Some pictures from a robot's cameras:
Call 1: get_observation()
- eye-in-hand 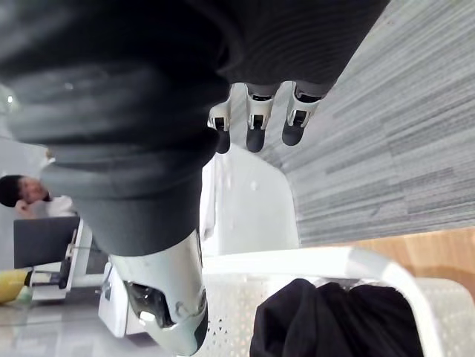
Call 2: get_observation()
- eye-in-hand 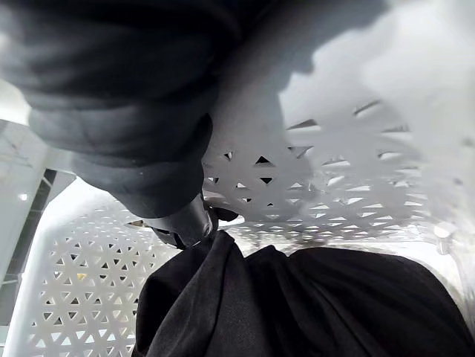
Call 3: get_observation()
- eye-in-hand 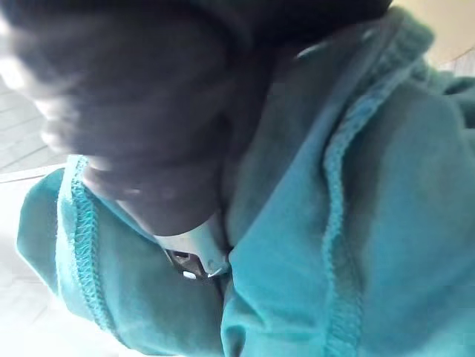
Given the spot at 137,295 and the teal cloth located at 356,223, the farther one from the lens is the spot at 137,295.
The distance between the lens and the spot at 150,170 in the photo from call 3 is 2.6in.
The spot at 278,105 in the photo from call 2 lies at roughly 2.3in from the camera.
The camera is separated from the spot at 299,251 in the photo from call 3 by 2.6in.
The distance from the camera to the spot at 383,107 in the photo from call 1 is 26.9in.
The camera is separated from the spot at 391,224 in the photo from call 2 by 4.8in.
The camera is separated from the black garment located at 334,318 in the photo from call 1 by 8.4in.
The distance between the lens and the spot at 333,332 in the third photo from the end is 8.1in.
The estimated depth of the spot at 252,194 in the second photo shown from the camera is 4.1in.
